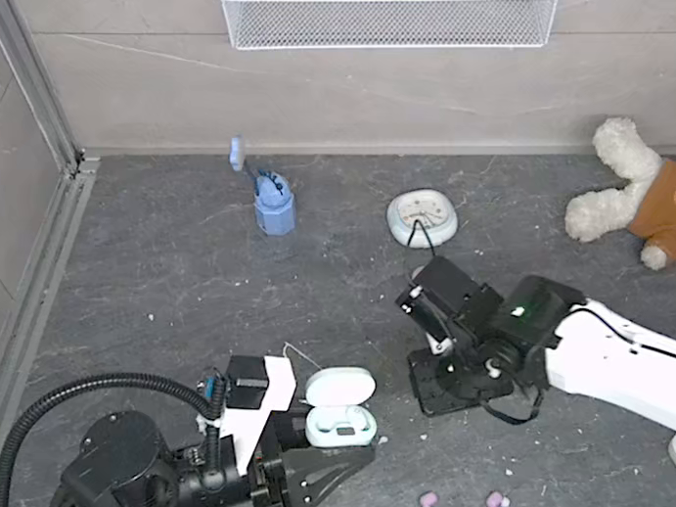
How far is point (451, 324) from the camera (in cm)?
62.3
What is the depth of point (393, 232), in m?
1.10
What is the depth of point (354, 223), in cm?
114.0
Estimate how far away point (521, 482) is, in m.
0.88
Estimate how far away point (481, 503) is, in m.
0.85
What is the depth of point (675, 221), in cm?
105.5
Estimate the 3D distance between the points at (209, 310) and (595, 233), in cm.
58.3
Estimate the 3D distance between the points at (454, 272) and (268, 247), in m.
0.52
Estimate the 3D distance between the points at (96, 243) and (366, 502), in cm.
58.2
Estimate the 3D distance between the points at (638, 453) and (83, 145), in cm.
101.4
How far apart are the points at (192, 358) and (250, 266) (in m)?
0.17
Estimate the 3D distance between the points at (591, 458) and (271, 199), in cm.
56.5
